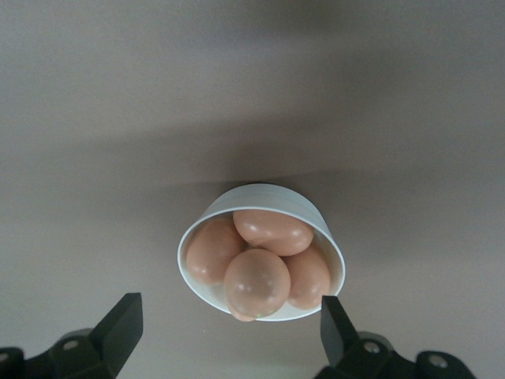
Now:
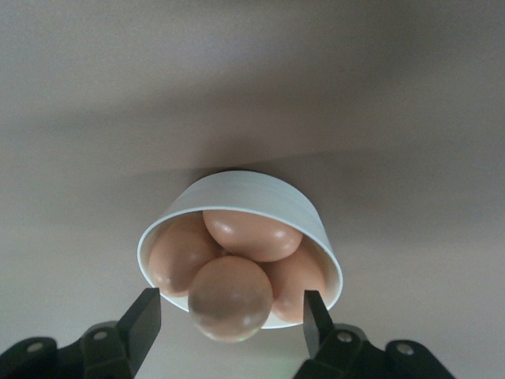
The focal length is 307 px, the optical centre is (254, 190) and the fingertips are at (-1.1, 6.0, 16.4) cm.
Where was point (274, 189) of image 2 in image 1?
[290, 196]
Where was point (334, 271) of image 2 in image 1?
[338, 266]
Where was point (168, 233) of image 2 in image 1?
[204, 232]
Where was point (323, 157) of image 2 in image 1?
[328, 174]
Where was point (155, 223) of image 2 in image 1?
[195, 223]
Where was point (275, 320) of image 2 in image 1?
[289, 307]
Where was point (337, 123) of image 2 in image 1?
[338, 147]
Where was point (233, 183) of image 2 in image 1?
[257, 191]
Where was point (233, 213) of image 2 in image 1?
[259, 212]
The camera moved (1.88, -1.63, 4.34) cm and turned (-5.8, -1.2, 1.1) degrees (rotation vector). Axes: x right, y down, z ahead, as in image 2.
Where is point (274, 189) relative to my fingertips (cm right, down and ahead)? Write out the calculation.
Match in image 1: (290, 196)
Lens distortion: small
With the camera's turn undone = (290, 196) rotated by (5.8, 1.2, -1.1) degrees = (296, 164)
Disparity in y = 164 - 189 = -25 px
Pixels from centre = 164 - 190 = -26 px
Depth = (focal length * move down - pixels from centre * move ahead) / disparity = (307 * (-1.63) - (-26) * 4.34) / (-25) = (-500.41 - (-112.84)) / (-25) = -387.57 / (-25) = 15.5 cm
Right of the camera = (x - centre x) * depth / focal length = (274 - 254) * 15.5 / 307 = 1.0 cm
Down from the camera = (y - centre y) * depth / focal length = (189 - 190) * 15.5 / 307 = -0.1 cm
From the fingertips = (right, down, depth) - fingertips = (1.0, -0.1, 15.5) - (-1.1, 6.0, 16.4) = (2.1, -6.1, -0.9) cm
Would the fingertips close on that exact spot? no
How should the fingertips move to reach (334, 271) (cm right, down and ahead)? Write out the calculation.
Match in image 1: (338, 266)
Lens distortion: small
With the camera's turn undone = (338, 266) rotated by (5.8, 1.2, -1.1) degrees = (344, 232)
Disparity in y = 232 - 271 = -39 px
Pixels from centre = 232 - 190 = 42 px
Depth = (focal length * move down - pixels from centre * move ahead) / disparity = (307 * (-1.63) - 42 * 4.34) / (-39) = (-500.41 - 182.28) / (-39) = -682.69 / (-39) = 17.5 cm
Right of the camera = (x - centre x) * depth / focal length = (334 - 254) * 17.5 / 307 = 4.6 cm
Down from the camera = (y - centre y) * depth / focal length = (271 - 190) * 17.5 / 307 = 4.6 cm
From the fingertips = (right, down, depth) - fingertips = (4.6, 4.6, 17.5) - (-1.1, 6.0, 16.4) = (5.7, -1.4, 1.1) cm
Would the fingertips close on that exact spot? no
